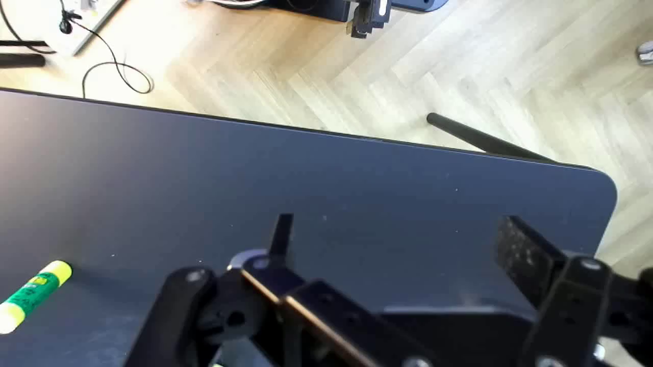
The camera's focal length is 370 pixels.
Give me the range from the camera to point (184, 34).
114.9 cm, roughly.

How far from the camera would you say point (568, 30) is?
121.9 cm or so.

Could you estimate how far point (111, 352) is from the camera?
It's about 58.7 cm away.

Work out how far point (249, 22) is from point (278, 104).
Somewhere around 25.9 cm.

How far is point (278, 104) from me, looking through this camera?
Roughly 123.8 cm from the viewpoint.

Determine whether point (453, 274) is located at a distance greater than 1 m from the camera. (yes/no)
no

